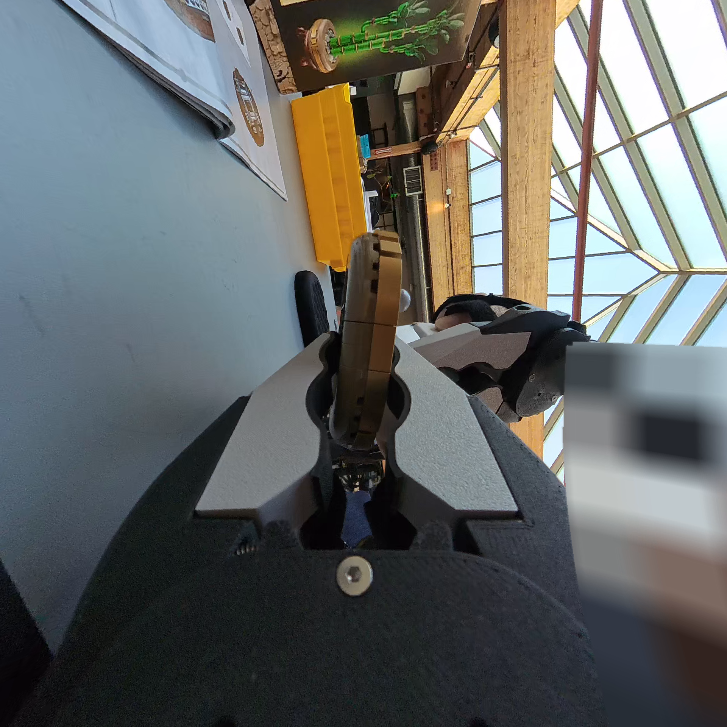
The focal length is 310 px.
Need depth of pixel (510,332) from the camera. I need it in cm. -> Around 18.6 cm
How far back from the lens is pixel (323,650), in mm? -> Around 43 mm
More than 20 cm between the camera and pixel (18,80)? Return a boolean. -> False
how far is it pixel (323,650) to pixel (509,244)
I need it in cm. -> Around 505.5 cm
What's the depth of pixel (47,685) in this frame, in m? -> Around 0.043 m
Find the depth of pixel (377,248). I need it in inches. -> Around 4.3 in
